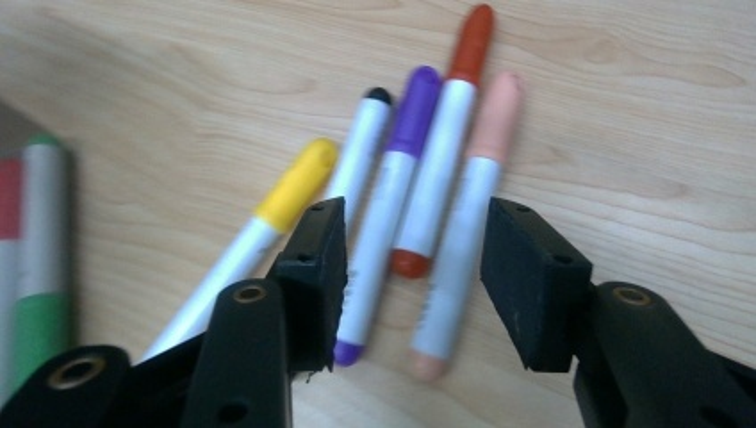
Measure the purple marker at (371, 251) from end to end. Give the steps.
Physical size: about 13.4 cm
Edges: (339, 364), (426, 66)
Apparent size = sqrt((426 - 339)^2 + (364 - 66)^2) = 310 px
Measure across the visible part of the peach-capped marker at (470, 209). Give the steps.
Physical size: about 13.1 cm
Edges: (423, 379), (509, 74)
Apparent size = sqrt((509 - 423)^2 + (379 - 74)^2) = 317 px
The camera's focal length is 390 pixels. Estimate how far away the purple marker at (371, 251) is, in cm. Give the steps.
Distance from the camera = focal length * physical size / apparent size = 390 * 13.4 / 310 = 16.9 cm
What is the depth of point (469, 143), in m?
0.166
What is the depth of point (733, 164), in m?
0.157
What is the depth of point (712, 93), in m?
0.168
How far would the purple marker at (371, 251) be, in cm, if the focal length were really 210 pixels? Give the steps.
Distance from the camera = focal length * physical size / apparent size = 210 * 13.4 / 310 = 9.1 cm
